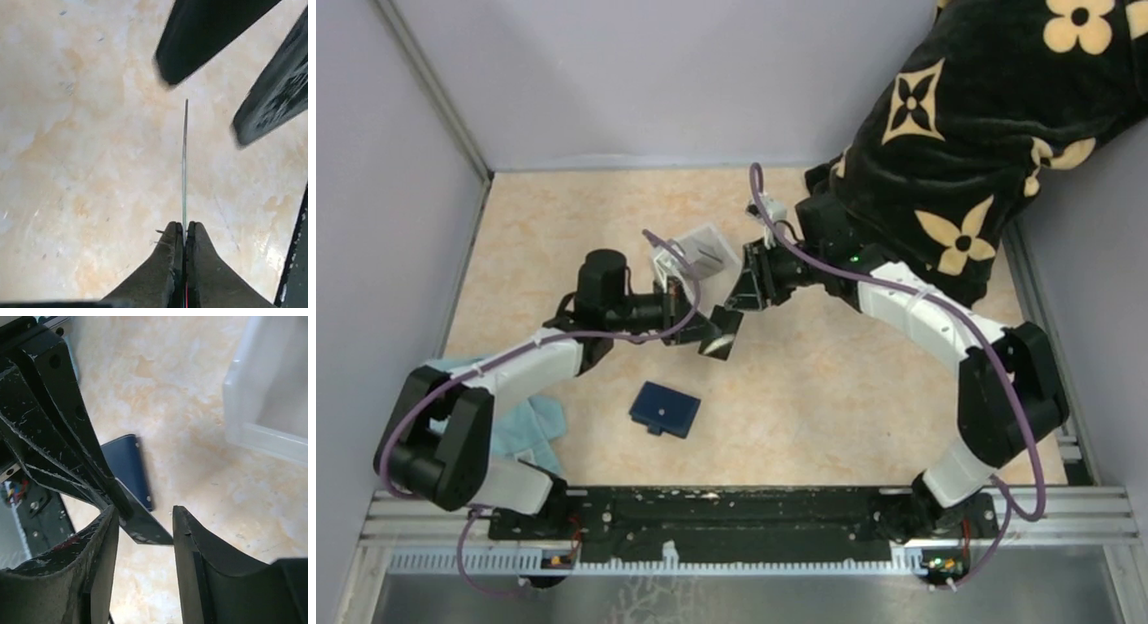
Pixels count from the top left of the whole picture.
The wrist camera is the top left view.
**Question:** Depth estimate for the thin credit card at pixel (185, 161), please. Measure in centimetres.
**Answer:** 35.3 cm.

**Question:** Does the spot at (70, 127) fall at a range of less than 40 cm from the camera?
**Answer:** Yes.

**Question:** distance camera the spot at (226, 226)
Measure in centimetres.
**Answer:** 36.1 cm.

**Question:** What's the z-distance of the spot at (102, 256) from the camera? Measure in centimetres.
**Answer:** 28.0 cm.

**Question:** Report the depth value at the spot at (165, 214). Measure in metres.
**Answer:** 0.324 m.

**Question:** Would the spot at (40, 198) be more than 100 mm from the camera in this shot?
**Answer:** Yes.

